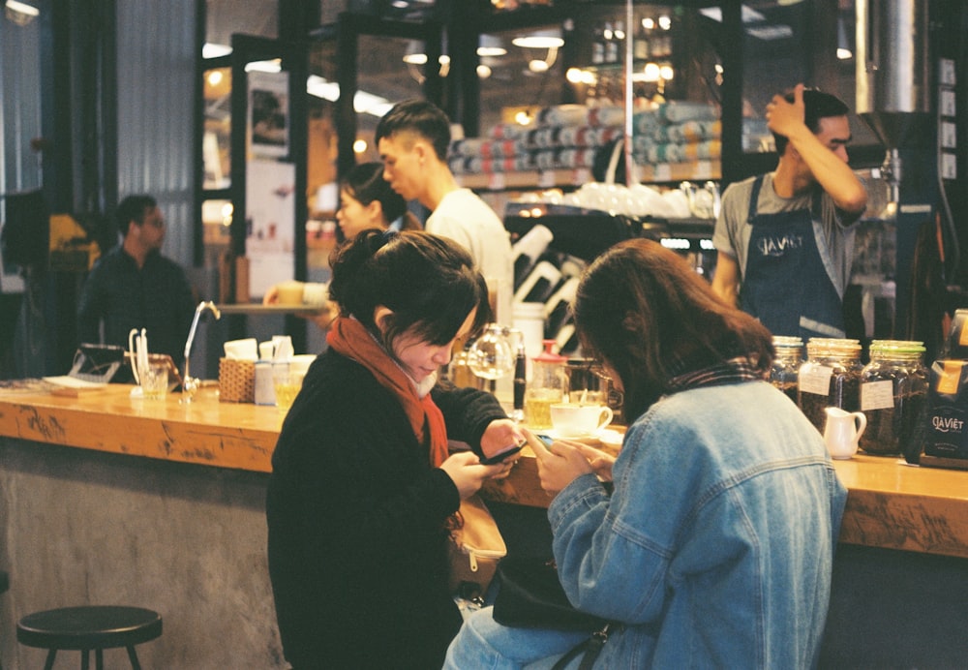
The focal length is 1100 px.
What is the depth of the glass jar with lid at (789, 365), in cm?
255.5
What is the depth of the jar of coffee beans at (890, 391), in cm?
240.6
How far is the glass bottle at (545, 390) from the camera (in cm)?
294.7
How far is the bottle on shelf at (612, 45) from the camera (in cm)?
618.0
